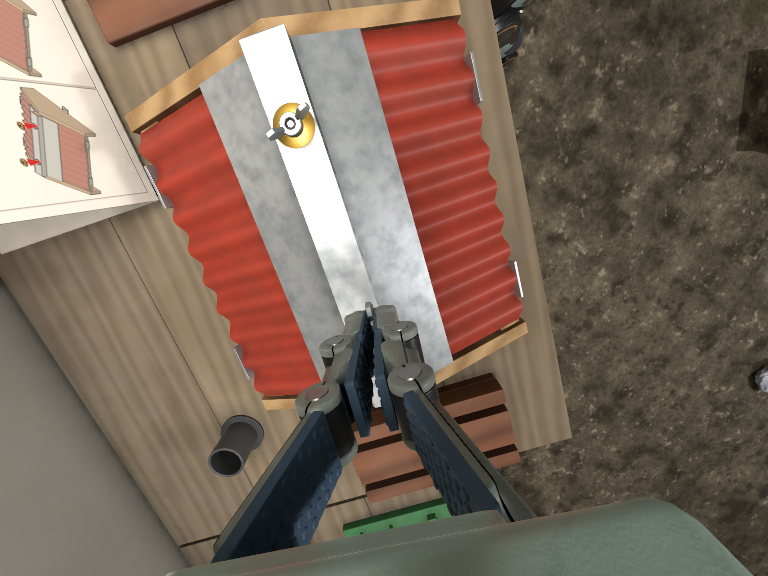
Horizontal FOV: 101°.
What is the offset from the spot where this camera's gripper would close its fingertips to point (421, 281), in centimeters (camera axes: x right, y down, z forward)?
(3.9, -3.4, 11.6)

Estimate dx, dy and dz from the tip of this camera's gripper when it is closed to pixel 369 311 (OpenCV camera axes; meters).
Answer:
(-0.003, -0.015, 0.008)

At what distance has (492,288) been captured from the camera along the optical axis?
12.55 inches

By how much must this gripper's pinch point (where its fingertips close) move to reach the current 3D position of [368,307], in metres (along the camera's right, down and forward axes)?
(-0.003, -0.018, 0.007)

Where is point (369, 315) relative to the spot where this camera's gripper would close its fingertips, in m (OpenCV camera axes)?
(-0.003, -0.013, 0.008)

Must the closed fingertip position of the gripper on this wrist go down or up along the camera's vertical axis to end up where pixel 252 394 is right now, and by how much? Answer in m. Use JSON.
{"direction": "down", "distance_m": 0.109}

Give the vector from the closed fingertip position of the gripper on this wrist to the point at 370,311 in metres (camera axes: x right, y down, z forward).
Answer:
(-0.002, -0.015, 0.008)

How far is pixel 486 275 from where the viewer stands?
1.059 ft

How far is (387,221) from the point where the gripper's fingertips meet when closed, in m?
0.128

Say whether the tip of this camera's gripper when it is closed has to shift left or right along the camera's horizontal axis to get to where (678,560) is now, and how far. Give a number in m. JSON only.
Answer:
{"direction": "right", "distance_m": 0.035}

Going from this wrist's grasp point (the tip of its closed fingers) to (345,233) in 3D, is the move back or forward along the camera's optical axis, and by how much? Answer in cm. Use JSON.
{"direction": "forward", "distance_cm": 7.0}

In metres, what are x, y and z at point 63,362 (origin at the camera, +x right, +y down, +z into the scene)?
(-0.394, 0.092, 0.393)

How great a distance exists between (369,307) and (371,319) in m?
0.015

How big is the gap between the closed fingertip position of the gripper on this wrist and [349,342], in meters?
0.027

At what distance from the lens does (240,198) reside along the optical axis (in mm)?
271

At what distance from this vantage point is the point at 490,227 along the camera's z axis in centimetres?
30.9

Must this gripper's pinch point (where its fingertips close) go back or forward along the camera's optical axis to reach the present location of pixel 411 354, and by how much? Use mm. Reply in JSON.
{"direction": "back", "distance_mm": 34}

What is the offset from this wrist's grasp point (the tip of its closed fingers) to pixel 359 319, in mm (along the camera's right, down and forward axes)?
(-8, -12, 0)
